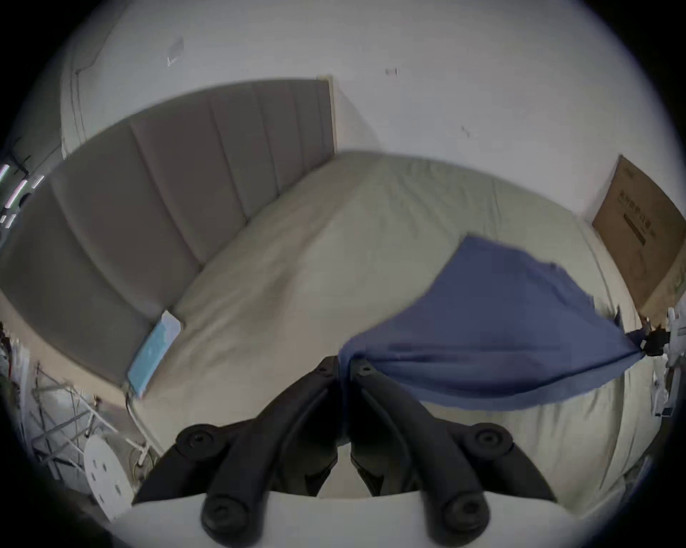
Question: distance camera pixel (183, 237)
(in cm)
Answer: Roughly 30.8 cm.

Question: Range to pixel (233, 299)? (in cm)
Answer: Roughly 31.0 cm.

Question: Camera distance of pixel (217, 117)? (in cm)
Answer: Roughly 27.8 cm.

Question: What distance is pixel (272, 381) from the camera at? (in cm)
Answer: Roughly 22.3 cm.

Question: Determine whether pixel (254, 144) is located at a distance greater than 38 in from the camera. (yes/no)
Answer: No.

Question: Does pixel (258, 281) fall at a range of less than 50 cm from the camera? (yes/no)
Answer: Yes.

